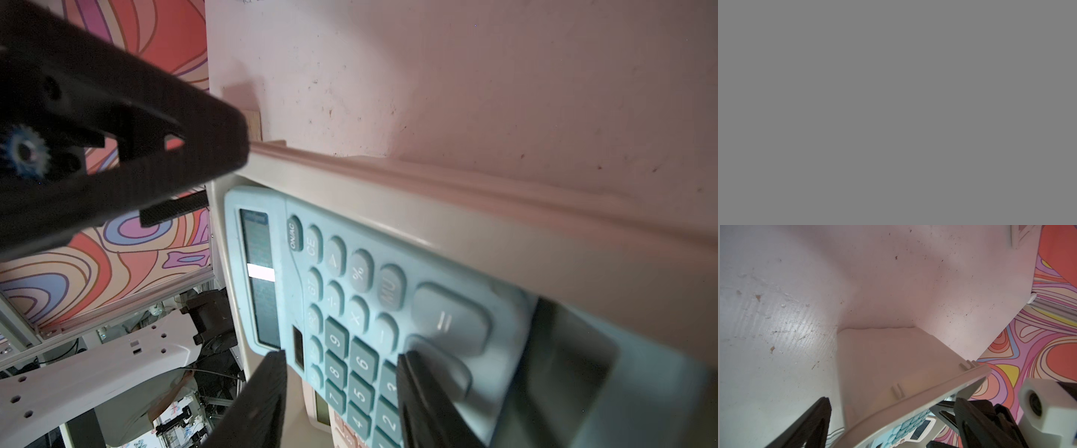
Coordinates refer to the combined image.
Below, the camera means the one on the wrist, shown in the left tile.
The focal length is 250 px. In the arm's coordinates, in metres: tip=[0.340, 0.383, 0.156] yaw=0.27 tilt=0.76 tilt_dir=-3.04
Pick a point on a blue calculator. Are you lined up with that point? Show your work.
Blue calculator: pixel (349, 279)
Spot straight below the gripper: (373, 343)
Gap right in the image ≈ -0.013 m
Gap up in the image ≈ 0.024 m
Image right, in the arm's axes = (cos(yaw), sin(yaw)) = (cos(0.27), sin(0.27)) = (0.964, 0.267)
Image up, in the arm's axes = (-sin(yaw), cos(yaw)) = (-0.267, 0.964)
Move = gap right · image right + gap up · image up = -0.013 · (0.964, 0.267) + 0.024 · (-0.267, 0.964) = (-0.019, 0.020) m
Goal = tip + move = (0.340, 0.383) + (-0.019, 0.020) = (0.321, 0.403) m
Distance to move = √((-0.019)² + 0.020²) = 0.028 m
Lined up (within 0.02 m)? 0.028 ≥ 0.02, so no
